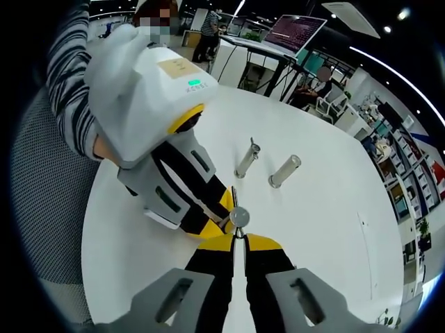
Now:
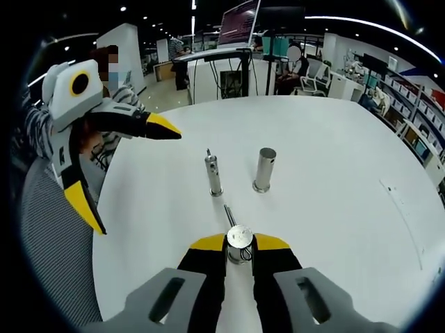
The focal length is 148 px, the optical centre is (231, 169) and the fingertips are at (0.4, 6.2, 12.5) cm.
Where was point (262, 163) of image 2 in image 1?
[287, 165]
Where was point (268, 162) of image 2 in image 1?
[293, 167]
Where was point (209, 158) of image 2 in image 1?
[255, 147]
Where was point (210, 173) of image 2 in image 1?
[248, 157]
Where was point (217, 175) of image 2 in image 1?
[252, 161]
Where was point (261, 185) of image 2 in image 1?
[276, 181]
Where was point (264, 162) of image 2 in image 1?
[290, 165]
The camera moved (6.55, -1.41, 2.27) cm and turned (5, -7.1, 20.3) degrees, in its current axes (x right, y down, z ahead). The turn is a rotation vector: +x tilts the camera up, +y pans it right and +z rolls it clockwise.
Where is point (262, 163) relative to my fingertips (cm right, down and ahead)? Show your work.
Match in image 1: (287, 165)
Lens distortion: too large to triangulate
Depth by eye ≈ 17.0 cm
Right of the camera = (x − centre x) × depth ÷ focal length = (262 − 231) × 17.0 ÷ 148 = 3.6 cm
Down from the camera = (y − centre y) × depth ÷ focal length = (163 − 169) × 17.0 ÷ 148 = -0.7 cm
Offset = (right, down, depth) − fingertips = (3.6, -0.7, 17.0) − (0.4, 6.2, 12.5) = (3.2, -6.9, 4.5) cm
Between the fingers? no
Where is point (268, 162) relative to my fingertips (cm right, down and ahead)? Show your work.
Match in image 1: (293, 167)
Lens distortion: too large to triangulate
Depth by eye ≈ 16.4 cm
Right of the camera = (x − centre x) × depth ÷ focal length = (268 − 231) × 16.4 ÷ 148 = 4.1 cm
Down from the camera = (y − centre y) × depth ÷ focal length = (162 − 169) × 16.4 ÷ 148 = -0.8 cm
Offset = (right, down, depth) − fingertips = (4.1, -0.8, 16.4) − (0.4, 6.2, 12.5) = (3.7, -7.0, 3.9) cm
Between the fingers? no
